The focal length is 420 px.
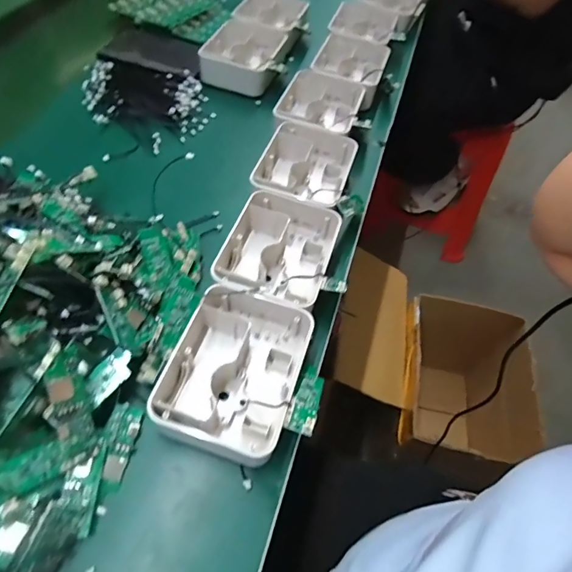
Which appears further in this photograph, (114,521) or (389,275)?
(389,275)

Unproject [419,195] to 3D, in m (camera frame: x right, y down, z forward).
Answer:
(0.390, -0.264, 1.218)

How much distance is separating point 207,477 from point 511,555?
0.20 meters

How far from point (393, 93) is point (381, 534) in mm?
570

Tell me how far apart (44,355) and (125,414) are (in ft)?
0.25

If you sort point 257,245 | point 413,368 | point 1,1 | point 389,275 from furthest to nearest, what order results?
point 1,1, point 389,275, point 413,368, point 257,245

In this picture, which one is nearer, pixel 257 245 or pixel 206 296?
pixel 206 296

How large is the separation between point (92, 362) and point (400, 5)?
805 mm

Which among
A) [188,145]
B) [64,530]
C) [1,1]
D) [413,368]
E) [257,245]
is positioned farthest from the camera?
[1,1]

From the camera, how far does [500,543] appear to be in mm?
244

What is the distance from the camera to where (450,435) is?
103.0cm

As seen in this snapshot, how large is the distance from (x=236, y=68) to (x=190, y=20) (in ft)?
0.66

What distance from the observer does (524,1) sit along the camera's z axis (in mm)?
870

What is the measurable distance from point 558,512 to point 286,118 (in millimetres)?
459

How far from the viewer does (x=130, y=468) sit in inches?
12.61

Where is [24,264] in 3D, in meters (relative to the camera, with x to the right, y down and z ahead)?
(-0.184, -0.015, 0.293)

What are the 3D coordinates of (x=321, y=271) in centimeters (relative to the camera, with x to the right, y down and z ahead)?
(3.4, -1.4, 39.3)

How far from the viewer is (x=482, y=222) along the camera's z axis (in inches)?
54.83

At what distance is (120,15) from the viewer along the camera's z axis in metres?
0.70

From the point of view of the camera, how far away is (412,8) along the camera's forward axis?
75.0 centimetres

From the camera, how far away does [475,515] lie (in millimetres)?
275

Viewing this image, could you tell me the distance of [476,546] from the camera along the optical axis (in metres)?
0.25

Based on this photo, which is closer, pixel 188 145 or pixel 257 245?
pixel 257 245
